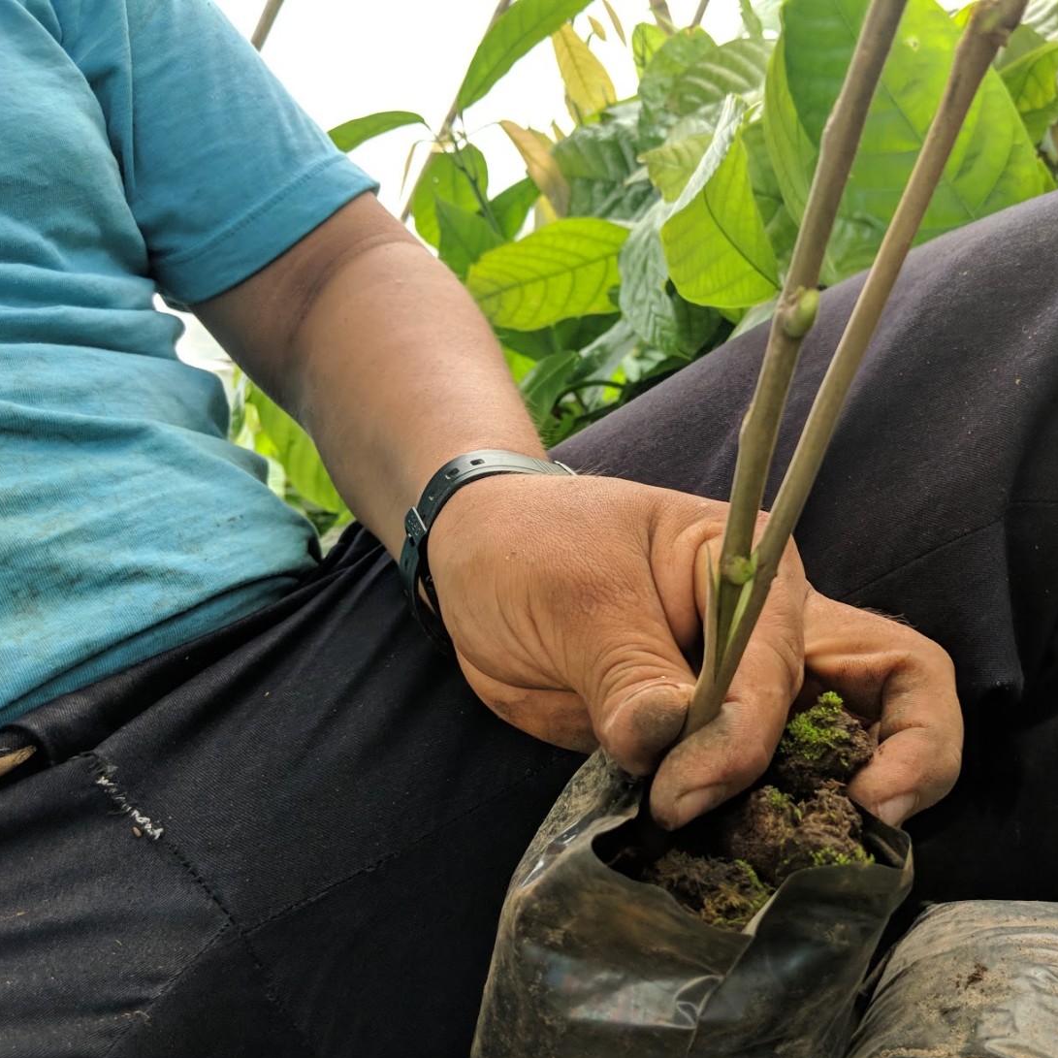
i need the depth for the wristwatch around 54.5 centimetres
